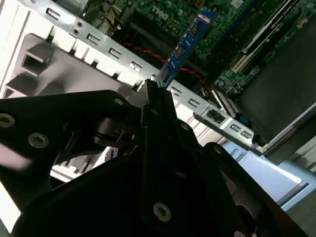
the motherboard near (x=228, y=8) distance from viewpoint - 12.9 inches.
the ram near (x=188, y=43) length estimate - 2.2 inches.
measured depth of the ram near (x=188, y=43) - 6.0 inches.
